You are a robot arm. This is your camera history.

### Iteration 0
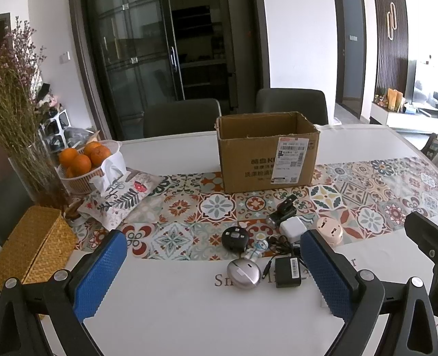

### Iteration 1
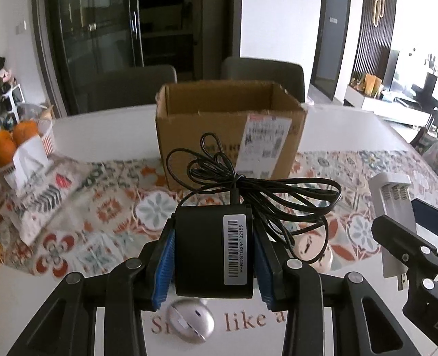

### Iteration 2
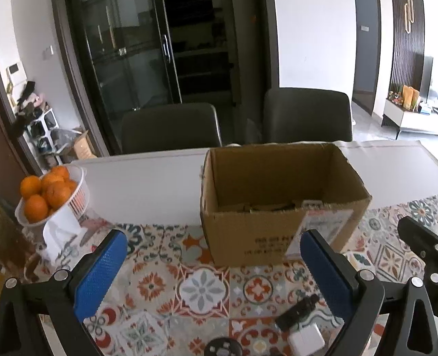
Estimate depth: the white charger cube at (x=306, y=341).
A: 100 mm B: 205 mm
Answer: B: 205 mm
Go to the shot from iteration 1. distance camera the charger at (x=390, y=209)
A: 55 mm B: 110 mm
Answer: B: 110 mm
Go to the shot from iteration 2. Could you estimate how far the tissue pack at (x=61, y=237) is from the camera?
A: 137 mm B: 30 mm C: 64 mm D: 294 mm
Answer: D: 294 mm
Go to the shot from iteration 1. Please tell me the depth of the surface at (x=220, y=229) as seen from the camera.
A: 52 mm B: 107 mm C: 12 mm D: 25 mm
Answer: B: 107 mm
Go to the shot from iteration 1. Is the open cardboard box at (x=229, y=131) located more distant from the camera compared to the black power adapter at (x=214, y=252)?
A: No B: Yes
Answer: B: Yes
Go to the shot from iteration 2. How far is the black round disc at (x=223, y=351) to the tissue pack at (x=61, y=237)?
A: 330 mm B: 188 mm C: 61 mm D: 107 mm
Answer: A: 330 mm
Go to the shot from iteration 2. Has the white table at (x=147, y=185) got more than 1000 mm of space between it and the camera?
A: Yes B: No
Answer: B: No
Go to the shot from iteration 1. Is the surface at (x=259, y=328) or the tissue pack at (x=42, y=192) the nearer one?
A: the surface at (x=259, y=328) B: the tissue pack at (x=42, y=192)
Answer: A: the surface at (x=259, y=328)
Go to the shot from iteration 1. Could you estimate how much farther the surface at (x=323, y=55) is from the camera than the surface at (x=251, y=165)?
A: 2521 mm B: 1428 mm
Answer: A: 2521 mm
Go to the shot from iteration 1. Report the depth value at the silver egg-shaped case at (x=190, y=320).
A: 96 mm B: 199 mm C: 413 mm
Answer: B: 199 mm
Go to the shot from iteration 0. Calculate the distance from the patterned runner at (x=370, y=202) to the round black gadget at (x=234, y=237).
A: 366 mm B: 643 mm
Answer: A: 366 mm
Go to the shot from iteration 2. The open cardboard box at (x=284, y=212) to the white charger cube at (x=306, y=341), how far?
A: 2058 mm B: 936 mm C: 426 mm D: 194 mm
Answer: D: 194 mm
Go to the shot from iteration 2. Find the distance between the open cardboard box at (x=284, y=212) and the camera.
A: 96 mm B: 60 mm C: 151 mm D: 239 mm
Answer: D: 239 mm
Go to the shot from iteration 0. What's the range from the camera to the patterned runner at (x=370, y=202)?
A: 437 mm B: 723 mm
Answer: A: 437 mm
